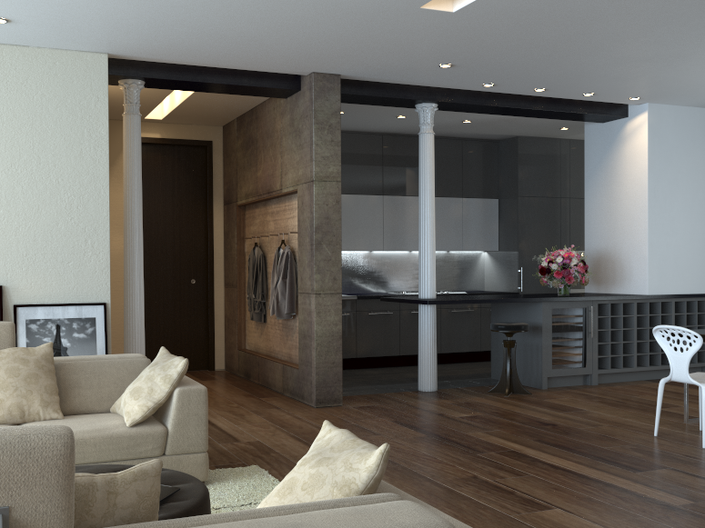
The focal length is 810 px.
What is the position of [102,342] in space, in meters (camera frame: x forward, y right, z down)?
(6.34, -2.00, 0.62)

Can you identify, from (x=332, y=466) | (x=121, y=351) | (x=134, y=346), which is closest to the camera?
(x=332, y=466)

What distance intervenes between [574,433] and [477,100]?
364 centimetres

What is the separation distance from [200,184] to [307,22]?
4412mm

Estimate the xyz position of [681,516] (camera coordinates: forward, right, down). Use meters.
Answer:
(4.09, 1.64, 1.27)

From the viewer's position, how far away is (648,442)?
19.1 ft

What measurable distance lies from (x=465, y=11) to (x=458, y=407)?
11.2 feet

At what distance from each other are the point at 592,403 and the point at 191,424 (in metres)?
4.32

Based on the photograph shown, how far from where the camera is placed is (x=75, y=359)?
16.3ft

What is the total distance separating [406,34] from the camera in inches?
240

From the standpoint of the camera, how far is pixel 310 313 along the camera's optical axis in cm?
727

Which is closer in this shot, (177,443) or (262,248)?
(177,443)

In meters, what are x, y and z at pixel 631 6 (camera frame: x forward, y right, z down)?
(5.55, 1.87, -1.73)

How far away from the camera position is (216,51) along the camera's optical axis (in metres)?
6.45

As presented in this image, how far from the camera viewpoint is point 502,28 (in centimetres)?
599

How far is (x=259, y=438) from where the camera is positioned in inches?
232

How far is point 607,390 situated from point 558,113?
9.73 feet

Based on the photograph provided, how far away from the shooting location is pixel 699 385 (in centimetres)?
569

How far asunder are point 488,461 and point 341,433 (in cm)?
295

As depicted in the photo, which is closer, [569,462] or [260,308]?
[569,462]

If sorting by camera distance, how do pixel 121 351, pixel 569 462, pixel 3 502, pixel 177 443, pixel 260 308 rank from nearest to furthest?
pixel 3 502 → pixel 177 443 → pixel 569 462 → pixel 260 308 → pixel 121 351

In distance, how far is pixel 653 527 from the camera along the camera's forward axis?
392 centimetres

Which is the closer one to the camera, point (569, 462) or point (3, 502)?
point (3, 502)
